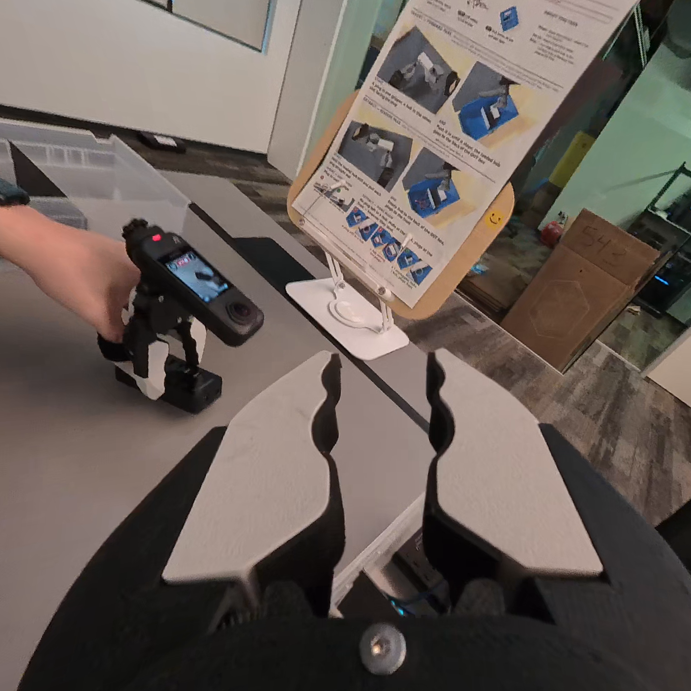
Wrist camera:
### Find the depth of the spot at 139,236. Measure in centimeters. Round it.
The camera is 35cm from the spot at 139,236.

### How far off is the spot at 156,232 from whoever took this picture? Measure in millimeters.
Around 362mm.

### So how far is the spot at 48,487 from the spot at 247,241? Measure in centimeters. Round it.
Somewhere around 59cm.

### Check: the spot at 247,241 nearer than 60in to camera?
Yes.

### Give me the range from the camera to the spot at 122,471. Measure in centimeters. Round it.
Approximately 39cm.

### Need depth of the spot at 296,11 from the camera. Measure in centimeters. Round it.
Approximately 322cm.

